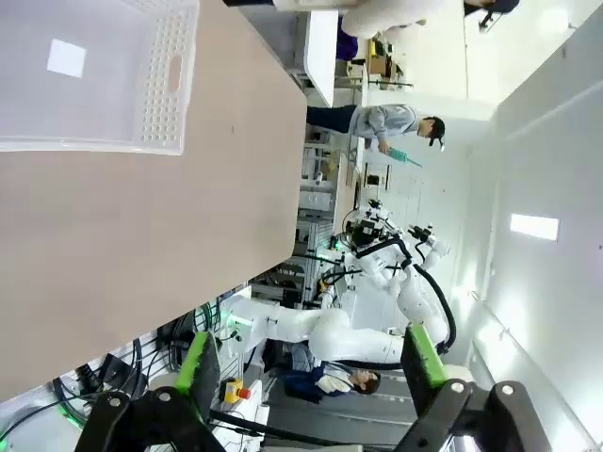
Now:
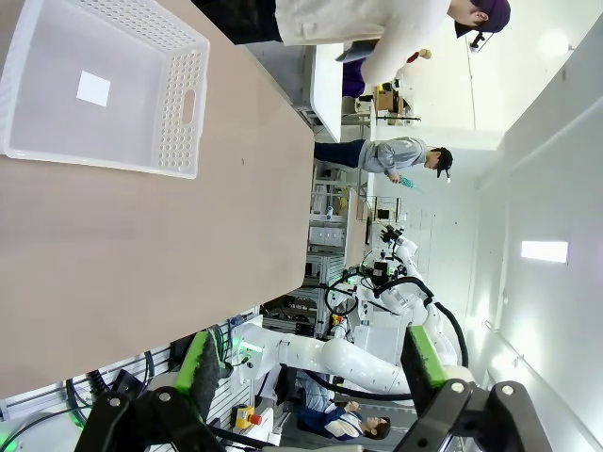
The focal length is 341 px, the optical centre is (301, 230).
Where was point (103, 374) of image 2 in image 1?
[90, 363]
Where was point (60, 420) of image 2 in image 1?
[49, 414]
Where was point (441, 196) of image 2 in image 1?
[431, 163]
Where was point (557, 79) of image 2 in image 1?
[557, 56]
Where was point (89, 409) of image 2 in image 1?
[78, 401]
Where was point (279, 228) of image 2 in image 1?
[269, 198]
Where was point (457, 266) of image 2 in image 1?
[444, 235]
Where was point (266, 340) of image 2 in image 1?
[255, 313]
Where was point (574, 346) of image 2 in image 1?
[560, 324]
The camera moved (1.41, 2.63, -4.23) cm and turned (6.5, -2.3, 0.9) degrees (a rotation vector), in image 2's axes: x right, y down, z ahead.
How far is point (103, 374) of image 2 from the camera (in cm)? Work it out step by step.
In image 1: (90, 363)
Lens distortion: too large to triangulate
Depth ≈ 52.9 cm
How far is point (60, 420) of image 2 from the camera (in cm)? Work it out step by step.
In image 1: (49, 414)
Lens distortion: too large to triangulate
Depth ≈ 39.7 cm
